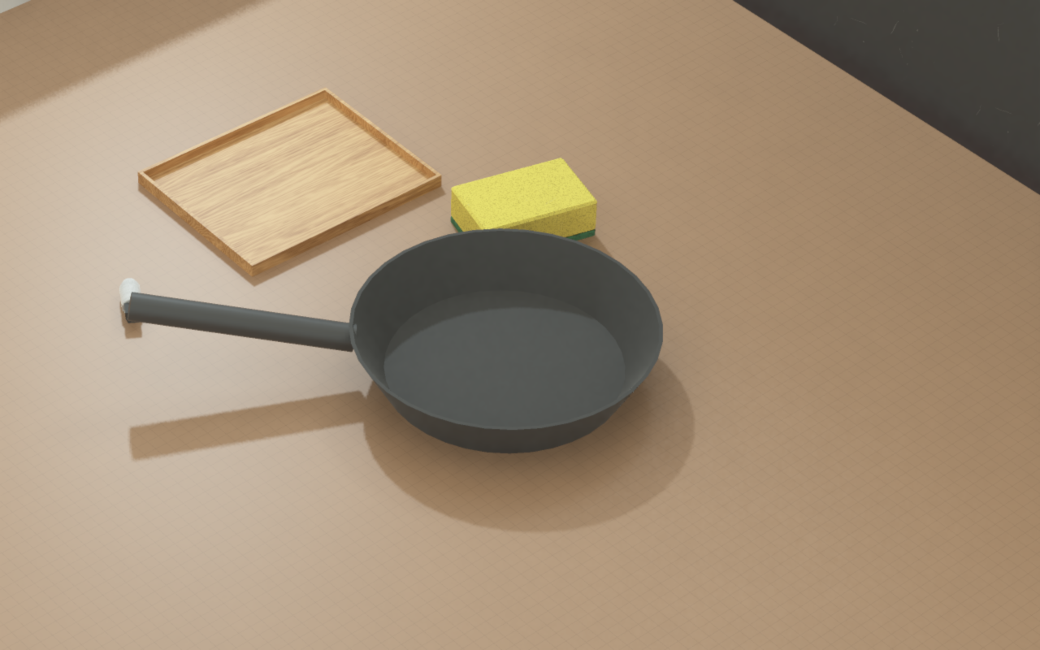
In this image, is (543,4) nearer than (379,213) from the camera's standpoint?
No

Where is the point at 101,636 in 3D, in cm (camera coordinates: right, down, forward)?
(-29.3, 21.8, 236.1)

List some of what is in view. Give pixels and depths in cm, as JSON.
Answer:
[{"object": "pan", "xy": [477, 335], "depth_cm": 262.1}]

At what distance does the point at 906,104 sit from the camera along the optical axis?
2.925 meters

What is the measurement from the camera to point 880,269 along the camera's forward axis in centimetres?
270.8

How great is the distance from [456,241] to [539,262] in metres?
0.068

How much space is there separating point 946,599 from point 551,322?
0.408 meters

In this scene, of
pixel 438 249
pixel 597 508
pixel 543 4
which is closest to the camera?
pixel 597 508

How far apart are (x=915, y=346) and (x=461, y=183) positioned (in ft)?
1.336

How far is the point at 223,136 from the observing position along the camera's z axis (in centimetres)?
279.9

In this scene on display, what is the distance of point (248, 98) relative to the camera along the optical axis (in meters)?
2.859

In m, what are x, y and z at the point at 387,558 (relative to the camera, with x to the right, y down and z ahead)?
(-0.096, 0.169, 2.431)

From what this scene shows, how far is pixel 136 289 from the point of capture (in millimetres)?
2634

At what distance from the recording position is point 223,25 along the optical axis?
294.1 centimetres

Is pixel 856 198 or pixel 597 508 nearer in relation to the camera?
pixel 597 508

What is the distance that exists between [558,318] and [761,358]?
162 mm

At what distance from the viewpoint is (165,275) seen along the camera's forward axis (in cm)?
267.2

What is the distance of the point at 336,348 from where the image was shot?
2563mm
